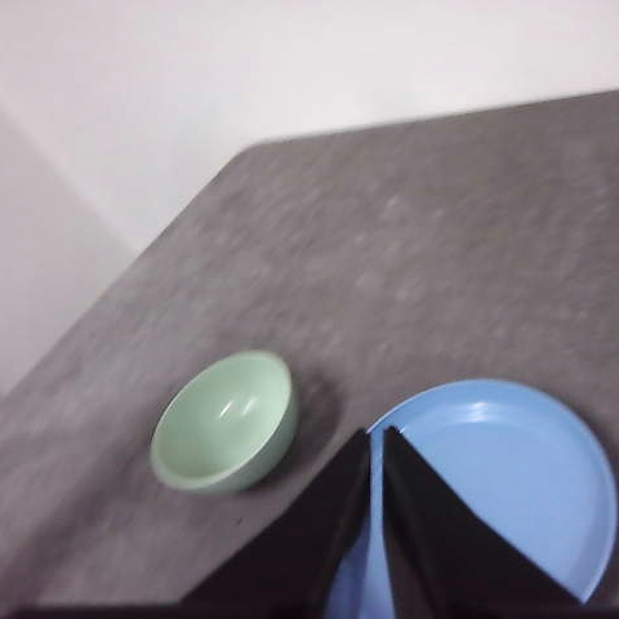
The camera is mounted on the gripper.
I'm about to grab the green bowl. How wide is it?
roughly 13.4 cm
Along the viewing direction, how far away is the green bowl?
roughly 56.4 cm
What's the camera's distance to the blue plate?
roughly 42.3 cm
